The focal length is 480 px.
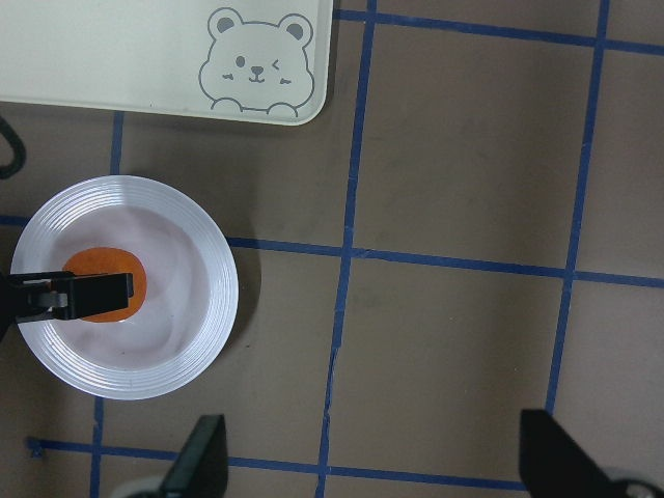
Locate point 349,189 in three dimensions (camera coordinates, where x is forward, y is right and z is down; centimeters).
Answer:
(50.2, 1.6, -6.2)

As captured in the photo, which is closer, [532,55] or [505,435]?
[532,55]

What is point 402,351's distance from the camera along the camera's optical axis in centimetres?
51.8

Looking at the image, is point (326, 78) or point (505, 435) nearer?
point (326, 78)

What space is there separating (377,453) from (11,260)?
0.440m

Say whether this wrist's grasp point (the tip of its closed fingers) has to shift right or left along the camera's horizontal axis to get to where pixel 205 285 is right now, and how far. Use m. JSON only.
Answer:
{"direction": "left", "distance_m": 0.141}

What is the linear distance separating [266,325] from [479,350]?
0.757 ft

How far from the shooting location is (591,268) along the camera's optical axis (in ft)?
1.684

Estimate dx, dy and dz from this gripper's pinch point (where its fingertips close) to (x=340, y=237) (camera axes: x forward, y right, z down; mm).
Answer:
(346, -5, -70)

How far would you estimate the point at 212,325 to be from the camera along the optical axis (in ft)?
1.598

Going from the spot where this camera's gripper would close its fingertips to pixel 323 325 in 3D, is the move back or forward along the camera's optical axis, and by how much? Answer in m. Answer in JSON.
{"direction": "forward", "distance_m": 0.354}

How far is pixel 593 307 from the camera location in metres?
0.517

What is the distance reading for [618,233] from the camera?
51.0cm

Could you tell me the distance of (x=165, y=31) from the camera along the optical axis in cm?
48.2

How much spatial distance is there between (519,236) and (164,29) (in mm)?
420

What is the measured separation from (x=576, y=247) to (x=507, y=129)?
0.145 m

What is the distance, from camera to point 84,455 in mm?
523

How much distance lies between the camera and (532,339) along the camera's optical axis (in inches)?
20.44

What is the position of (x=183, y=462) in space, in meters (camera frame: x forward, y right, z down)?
(0.119, -0.037, 0.052)

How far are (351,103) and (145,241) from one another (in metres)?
0.253

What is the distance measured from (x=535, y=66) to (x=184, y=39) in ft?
1.174

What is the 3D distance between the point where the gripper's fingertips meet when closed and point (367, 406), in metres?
0.380

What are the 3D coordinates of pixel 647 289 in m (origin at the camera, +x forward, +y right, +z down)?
(0.516, 0.337, 0.044)

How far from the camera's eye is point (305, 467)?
52.8 centimetres

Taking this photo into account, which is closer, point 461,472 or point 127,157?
point 127,157
